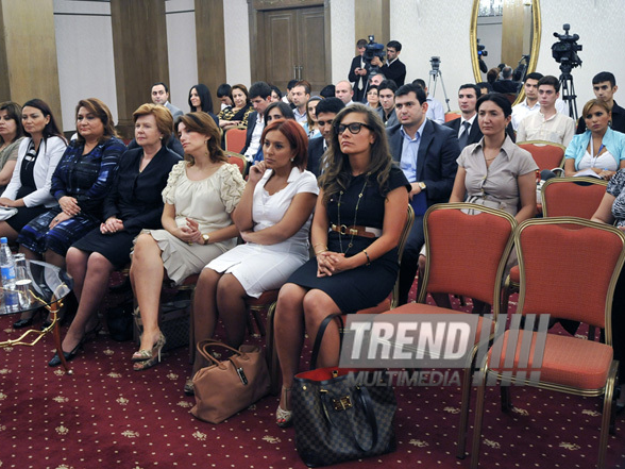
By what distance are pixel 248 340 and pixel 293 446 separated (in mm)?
1220

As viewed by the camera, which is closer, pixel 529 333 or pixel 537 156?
pixel 529 333

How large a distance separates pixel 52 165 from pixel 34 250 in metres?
0.61

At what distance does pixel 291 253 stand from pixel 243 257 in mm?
236

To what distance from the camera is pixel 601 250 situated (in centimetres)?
268

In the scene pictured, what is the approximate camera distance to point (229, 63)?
12.2 m

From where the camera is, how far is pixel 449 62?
9752 millimetres

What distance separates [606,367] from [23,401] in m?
2.49

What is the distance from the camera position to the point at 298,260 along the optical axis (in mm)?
3396

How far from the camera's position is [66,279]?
3.60 meters

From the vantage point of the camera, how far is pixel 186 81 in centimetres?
1283

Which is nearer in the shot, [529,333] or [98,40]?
[529,333]

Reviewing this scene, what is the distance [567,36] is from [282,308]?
5.87 meters

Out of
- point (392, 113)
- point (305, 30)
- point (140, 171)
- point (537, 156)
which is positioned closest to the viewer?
point (140, 171)

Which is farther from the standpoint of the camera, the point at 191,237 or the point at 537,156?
the point at 537,156

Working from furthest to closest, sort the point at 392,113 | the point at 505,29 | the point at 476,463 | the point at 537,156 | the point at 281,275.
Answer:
the point at 505,29
the point at 392,113
the point at 537,156
the point at 281,275
the point at 476,463

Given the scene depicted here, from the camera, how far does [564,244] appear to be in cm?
275

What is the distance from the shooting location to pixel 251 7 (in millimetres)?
11696

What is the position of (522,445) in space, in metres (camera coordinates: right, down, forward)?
(0.81, 0.82, 2.73)

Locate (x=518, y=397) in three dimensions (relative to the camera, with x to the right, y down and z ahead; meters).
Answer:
(0.92, 0.73, 3.14)

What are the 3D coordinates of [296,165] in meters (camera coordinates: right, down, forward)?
(-0.08, -0.34, 3.43)

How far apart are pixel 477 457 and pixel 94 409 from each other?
1.67 metres

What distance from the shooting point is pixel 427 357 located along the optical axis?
8.89 ft
